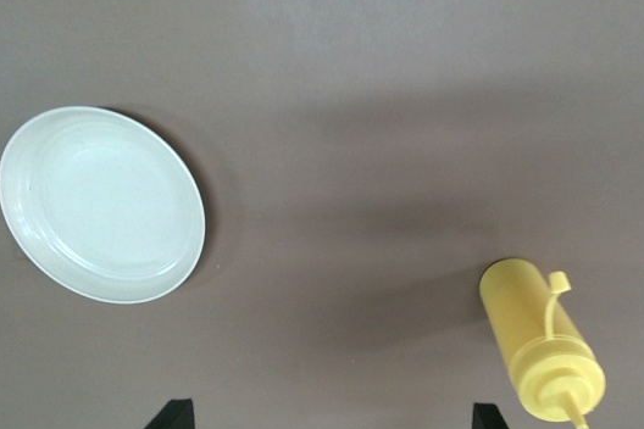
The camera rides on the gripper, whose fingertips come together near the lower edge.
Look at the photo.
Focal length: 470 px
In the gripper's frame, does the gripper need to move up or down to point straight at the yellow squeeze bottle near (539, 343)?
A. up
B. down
B. down
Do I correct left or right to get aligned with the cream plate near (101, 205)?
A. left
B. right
A. left
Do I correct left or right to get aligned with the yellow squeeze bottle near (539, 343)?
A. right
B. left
A. right
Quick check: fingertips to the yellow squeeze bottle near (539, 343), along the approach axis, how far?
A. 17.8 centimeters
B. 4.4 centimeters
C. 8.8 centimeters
A. 17.8 centimeters
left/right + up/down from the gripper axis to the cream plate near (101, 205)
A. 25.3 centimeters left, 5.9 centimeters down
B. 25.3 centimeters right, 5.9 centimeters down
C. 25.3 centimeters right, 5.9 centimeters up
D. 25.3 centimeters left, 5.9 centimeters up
D. 25.3 centimeters left, 5.9 centimeters up
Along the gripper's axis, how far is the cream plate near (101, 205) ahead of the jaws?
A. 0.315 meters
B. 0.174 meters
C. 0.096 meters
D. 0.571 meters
A. 0.315 meters
